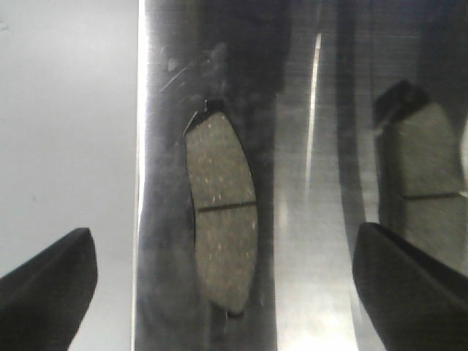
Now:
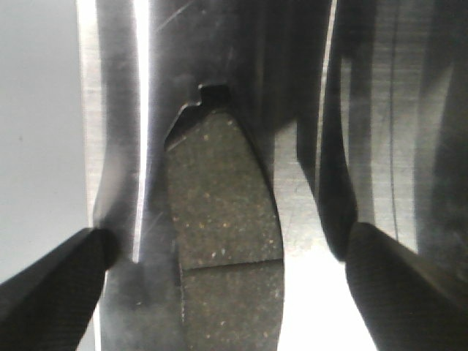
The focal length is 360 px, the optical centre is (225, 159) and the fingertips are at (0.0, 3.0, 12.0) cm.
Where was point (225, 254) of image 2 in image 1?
[221, 199]
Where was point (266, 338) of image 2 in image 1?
[247, 258]
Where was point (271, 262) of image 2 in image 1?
[249, 204]
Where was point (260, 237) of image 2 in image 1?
[242, 187]
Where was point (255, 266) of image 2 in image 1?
[239, 206]
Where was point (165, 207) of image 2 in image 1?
[183, 175]
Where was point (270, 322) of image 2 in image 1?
[249, 245]
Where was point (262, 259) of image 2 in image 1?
[244, 201]
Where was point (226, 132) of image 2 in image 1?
[221, 123]
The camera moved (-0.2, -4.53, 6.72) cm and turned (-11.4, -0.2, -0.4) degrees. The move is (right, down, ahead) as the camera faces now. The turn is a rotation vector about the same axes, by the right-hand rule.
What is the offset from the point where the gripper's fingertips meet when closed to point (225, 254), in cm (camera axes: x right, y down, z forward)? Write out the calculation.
Same point in image 1: (221, 199)
Lens distortion: small
Corrected for the turn = (221, 199) rotated by (11.4, 0.2, 0.4) degrees = (222, 127)
Disparity in y = 127 − 254 = -127 px
Pixels from centre = 127 − 159 = -32 px
Depth = (focal length × move down − pixels from centre × move ahead) ÷ disparity = (360 × (-4.53) − (-32) × 6.72) ÷ (-127) = (-1630.8 − (-215.04)) ÷ (-127) = -1415.76 ÷ (-127) = 11.1 cm
Right of the camera = (x − centre x) × depth ÷ focal length = (225 − 225) × 11.1 ÷ 360 = 0.0 cm
Down from the camera = (y − centre y) × depth ÷ focal length = (254 − 159) × 11.1 ÷ 360 = 2.9 cm
Offset = (right, down, depth) − fingertips = (0.0, 2.9, 11.1) − (0.0, 3.0, 12.0) = (0.0, -0.1, -0.9) cm
Is that point where the fingertips would close? yes
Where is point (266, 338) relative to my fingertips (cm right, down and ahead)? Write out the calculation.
Same point in image 1: (247, 258)
Lens distortion: small
Corrected for the turn = (247, 258) rotated by (11.4, 0.2, 0.4) degrees = (247, 184)
Disparity in y = 184 − 338 = -154 px
Pixels from centre = 184 − 159 = 25 px
Depth = (focal length × move down − pixels from centre × move ahead) ÷ disparity = (360 × (-4.53) − 25 × 6.72) ÷ (-154) = (-1630.8 − 168) ÷ (-154) = -1798.8 ÷ (-154) = 11.7 cm
Right of the camera = (x − centre x) × depth ÷ focal length = (266 − 225) × 11.7 ÷ 360 = 1.3 cm
Down from the camera = (y − centre y) × depth ÷ focal length = (338 − 159) × 11.7 ÷ 360 = 5.8 cm
Offset = (right, down, depth) − fingertips = (1.3, 5.8, 11.7) − (0.0, 3.0, 12.0) = (1.3, 2.8, -0.3) cm
Is that point where the fingertips would close? no
